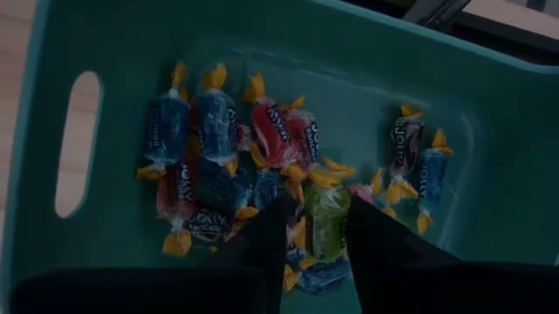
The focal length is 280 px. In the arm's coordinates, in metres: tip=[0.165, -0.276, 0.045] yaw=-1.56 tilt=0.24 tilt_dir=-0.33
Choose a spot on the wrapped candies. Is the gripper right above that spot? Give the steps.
Wrapped candies: pixel (261, 166)
Spot straight below the gripper: (296, 184)
Offset right in the picture: about -0.018 m
Offset up in the picture: about 0.009 m
Picture right, in the arm's axes = (cos(yaw), sin(yaw)) = (cos(-1.56), sin(-1.56)) = (0.011, -1.000)
Picture up, in the arm's axes = (-sin(yaw), cos(yaw)) = (1.000, 0.011)
Move = offset right * picture right + offset up * picture up = -0.018 * (0.011, -1.000) + 0.009 * (1.000, 0.011) = (0.009, 0.018) m
Goal = tip + move = (0.165, -0.276) + (0.009, 0.018) = (0.174, -0.258) m
Length of the move = sqrt(0.009^2 + 0.018^2) = 0.02012 m
Lined up (within 0.02 m)? 0.02012 >= 0.02, so no
